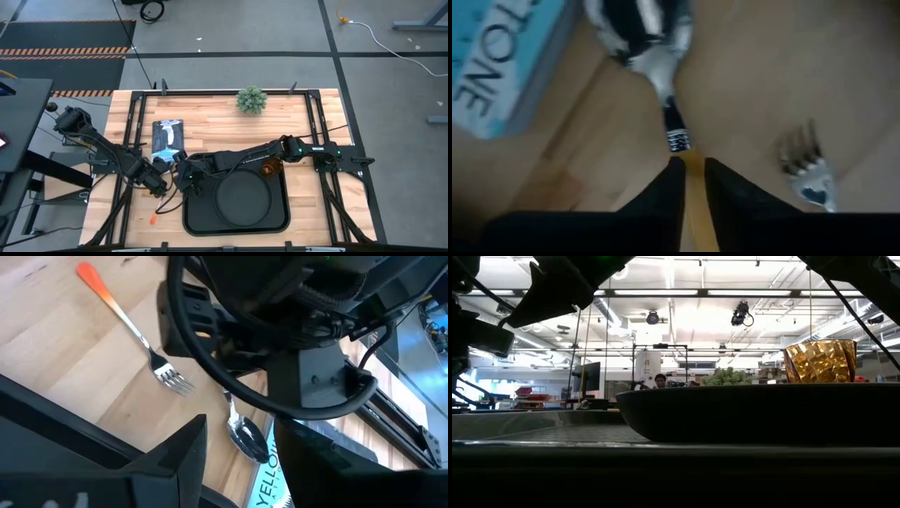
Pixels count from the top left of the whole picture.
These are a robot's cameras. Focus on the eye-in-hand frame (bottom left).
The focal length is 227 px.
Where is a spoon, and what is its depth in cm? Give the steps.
Position in the image: (245, 436)
Edge pixels: (230, 438), (251, 420)
Apparent span = √((251 − 230)² + (438 − 420)²) = 28 px
Actual span ≈ 3.2 cm
Distance from the camera = focal length × actual span / apparent span = 227 × 3.2 / 28 = 25.9 cm
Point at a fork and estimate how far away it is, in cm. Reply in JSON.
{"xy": [140, 336], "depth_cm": 24.0}
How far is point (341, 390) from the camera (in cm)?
14.2
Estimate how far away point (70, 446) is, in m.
0.170
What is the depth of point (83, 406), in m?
0.192
